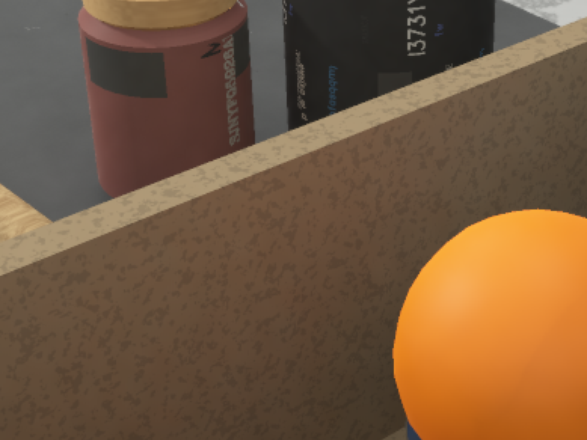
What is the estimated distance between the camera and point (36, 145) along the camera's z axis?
641 millimetres

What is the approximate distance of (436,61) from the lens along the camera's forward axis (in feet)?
1.791

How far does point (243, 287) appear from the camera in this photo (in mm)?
390

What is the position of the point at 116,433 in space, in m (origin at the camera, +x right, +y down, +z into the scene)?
(-0.047, 0.057, 0.385)

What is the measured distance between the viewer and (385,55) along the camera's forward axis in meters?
0.541

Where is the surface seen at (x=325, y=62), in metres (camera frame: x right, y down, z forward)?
(0.012, -0.062, 0.553)

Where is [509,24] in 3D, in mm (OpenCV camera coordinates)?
(114, -103, 734)

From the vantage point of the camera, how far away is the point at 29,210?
0.547m

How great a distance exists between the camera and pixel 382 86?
1.801 ft

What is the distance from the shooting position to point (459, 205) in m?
0.433

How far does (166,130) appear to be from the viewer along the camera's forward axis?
558 mm

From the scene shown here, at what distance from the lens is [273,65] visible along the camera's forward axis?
702mm
